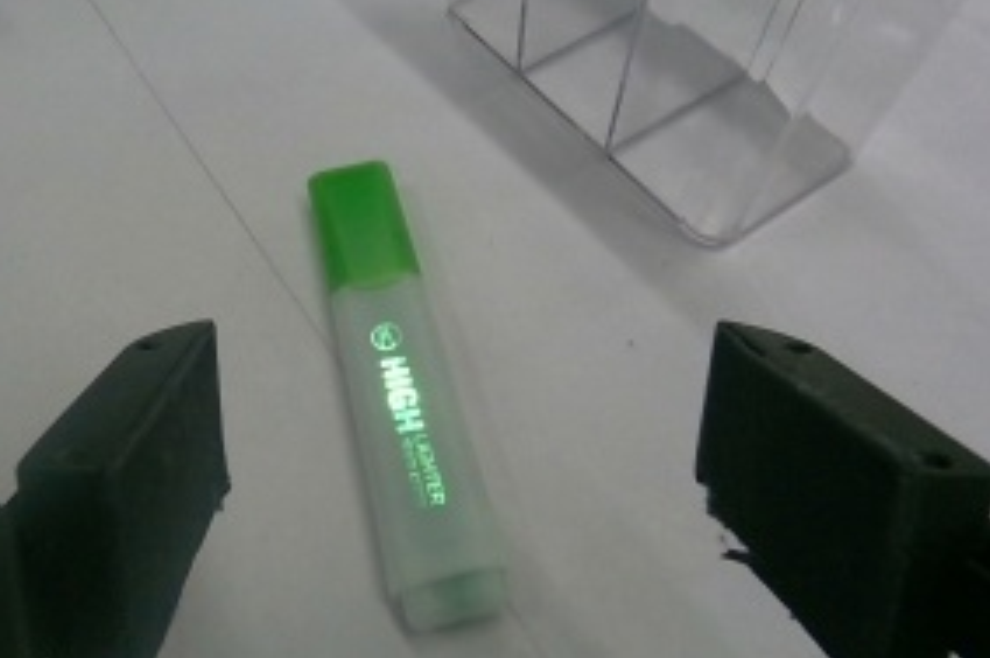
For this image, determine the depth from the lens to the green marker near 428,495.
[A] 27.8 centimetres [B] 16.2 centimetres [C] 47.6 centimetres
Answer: B
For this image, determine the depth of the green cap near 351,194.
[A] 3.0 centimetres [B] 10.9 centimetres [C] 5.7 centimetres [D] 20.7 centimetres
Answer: D
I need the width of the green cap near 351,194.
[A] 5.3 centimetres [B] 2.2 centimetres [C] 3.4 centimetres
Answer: B
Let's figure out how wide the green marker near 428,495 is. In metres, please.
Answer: 0.023 metres.
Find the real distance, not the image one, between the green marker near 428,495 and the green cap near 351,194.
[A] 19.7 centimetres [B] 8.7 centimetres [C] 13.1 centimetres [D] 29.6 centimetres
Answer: B
